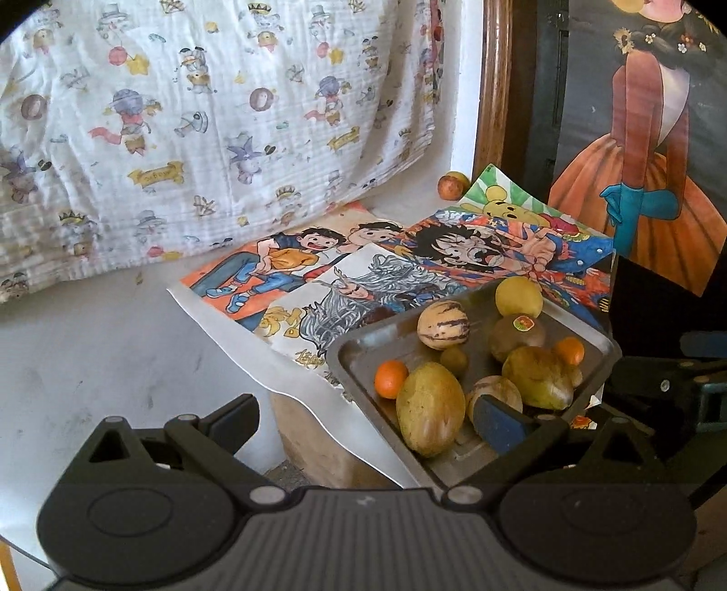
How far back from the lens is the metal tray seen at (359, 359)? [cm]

Maybe 33.0 centimetres.

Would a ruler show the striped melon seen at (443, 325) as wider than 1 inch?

Yep.

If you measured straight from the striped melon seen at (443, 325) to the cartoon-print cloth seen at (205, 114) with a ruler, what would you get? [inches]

It comes to 15.2 inches.

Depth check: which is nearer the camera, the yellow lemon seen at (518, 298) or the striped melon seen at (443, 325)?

The striped melon is the nearer one.

